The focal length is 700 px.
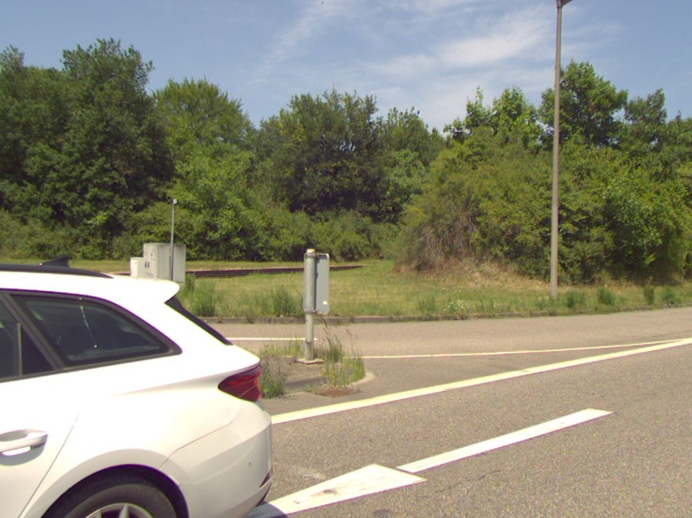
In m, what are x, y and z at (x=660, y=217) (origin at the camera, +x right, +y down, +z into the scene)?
(12.57, -1.61, 28.42)

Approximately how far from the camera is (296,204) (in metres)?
56.2

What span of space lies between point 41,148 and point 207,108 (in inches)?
729

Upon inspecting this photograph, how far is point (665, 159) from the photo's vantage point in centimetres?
3173

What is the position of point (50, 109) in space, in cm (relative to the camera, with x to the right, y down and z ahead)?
(-1811, -883, 4179)

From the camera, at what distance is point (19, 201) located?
131ft

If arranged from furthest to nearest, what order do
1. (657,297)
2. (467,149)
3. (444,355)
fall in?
1. (467,149)
2. (657,297)
3. (444,355)

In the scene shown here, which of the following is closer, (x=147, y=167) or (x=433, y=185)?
(x=433, y=185)

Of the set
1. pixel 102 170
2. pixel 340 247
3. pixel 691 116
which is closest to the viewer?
pixel 691 116

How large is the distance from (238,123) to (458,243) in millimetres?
32019

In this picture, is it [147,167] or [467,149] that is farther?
[147,167]

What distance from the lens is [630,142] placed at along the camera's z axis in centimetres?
3186

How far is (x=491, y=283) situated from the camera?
2578cm

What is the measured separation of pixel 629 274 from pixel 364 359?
70.6 feet

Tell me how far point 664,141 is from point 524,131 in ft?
23.1

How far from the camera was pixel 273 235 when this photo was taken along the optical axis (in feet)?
150

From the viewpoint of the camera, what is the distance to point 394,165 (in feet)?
206

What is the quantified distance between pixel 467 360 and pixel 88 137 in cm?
3570

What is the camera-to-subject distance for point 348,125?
56351mm

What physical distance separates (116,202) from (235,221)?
24.1 feet

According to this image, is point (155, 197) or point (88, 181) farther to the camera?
point (155, 197)

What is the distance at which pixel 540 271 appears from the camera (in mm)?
26511

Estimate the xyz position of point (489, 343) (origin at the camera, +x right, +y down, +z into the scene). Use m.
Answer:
(2.47, 1.41, 12.17)
